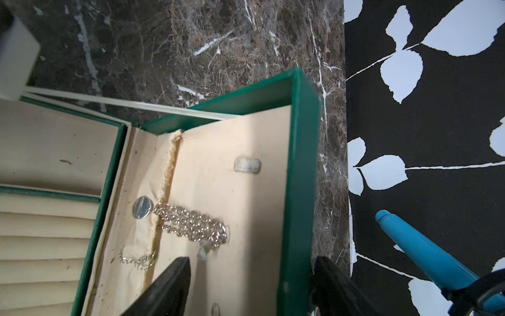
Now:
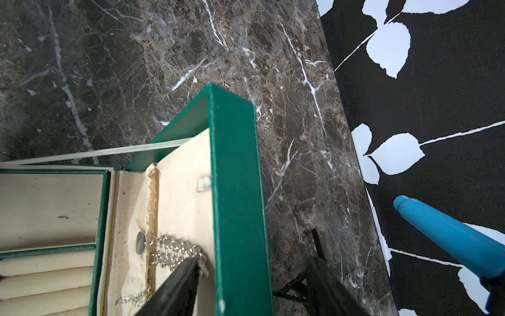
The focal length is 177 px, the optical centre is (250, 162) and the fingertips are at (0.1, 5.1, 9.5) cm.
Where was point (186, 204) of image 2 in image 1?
[215, 180]
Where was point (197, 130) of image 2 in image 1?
[247, 110]
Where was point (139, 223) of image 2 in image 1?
[152, 187]
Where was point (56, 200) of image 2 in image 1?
[61, 142]
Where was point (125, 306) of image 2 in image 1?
[125, 266]
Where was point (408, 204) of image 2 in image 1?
[389, 218]
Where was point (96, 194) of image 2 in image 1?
[106, 146]
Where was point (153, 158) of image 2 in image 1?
[177, 123]
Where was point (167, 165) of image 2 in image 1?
[195, 135]
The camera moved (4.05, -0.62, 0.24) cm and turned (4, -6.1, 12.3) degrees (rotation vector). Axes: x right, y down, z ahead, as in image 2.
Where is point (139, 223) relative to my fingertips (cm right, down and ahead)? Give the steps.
In image 1: (152, 187)
Lens distortion: small
Without the rotation = (152, 187) rotated by (-4, 6.1, -12.3) degrees = (182, 216)
Disparity in x = 182 - 139 = 43 px
Pixels from centre = 182 - 250 = -68 px
Depth = (focal length * move right - pixels from centre * move ahead) / disparity = (177 * 4.05 - (-68) * 0.24) / 43 = (716.85 - (-16.32)) / 43 = 733.17 / 43 = 17.1 cm
Right of the camera: about -10.7 cm
Down from the camera: about 5.5 cm
Offset = (right, down, depth) - fingertips = (-10.7, 5.5, 17.1) - (0.1, 5.1, 9.5) = (-10.8, 0.4, 7.6) cm
If I closed now, would that point be between the fingertips? no
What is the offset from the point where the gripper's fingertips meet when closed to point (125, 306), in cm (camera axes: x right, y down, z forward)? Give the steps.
In image 1: (125, 266)
Lens distortion: small
Without the rotation = (125, 266) rotated by (-4, 6.1, -12.3) degrees = (171, 299)
Disparity in x = 171 - 125 = 46 px
Pixels from centre = 171 - 250 = -79 px
Depth = (focal length * move right - pixels from centre * move ahead) / disparity = (177 * 4.05 - (-79) * 0.24) / 46 = (716.85 - (-18.96)) / 46 = 735.81 / 46 = 16.0 cm
Right of the camera: about -11.3 cm
Down from the camera: about 12.2 cm
Offset = (right, down, depth) - fingertips = (-11.3, 12.2, 16.0) - (0.1, 5.1, 9.5) = (-11.4, 7.1, 6.5) cm
If I closed now, would that point be between the fingertips? no
